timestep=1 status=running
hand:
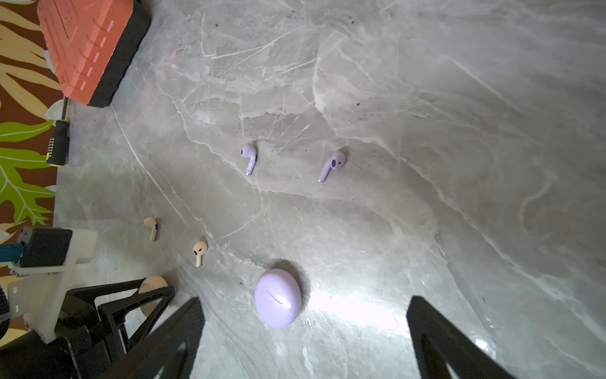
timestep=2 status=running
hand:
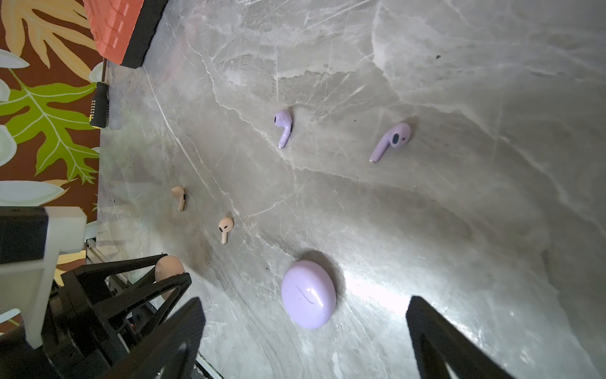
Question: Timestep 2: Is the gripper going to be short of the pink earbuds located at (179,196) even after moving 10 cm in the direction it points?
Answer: Yes

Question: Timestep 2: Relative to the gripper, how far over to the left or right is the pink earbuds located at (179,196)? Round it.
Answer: Left by 18 cm

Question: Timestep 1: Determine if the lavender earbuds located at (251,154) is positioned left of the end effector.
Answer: Yes

